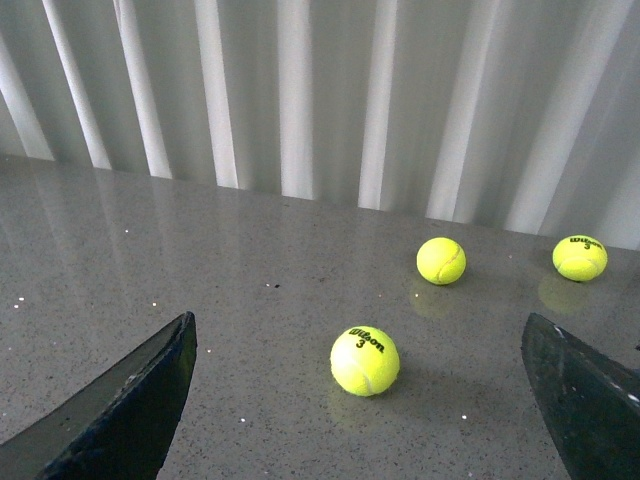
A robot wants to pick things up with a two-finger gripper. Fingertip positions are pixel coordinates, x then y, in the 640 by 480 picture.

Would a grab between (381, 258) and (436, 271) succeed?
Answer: No

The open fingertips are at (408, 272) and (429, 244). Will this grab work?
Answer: No

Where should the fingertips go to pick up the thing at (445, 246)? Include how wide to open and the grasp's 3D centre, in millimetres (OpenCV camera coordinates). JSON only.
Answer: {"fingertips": [[413, 256], [468, 269]], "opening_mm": 77, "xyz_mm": [170, 24, 560]}

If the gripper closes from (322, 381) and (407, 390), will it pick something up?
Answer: No

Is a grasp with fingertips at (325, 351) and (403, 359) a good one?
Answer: Yes

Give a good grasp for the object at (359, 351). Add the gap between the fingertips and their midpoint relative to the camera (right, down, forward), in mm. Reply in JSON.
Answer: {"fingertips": [[321, 355], [409, 372]], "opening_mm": 86, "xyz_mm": [44, 115, 388]}

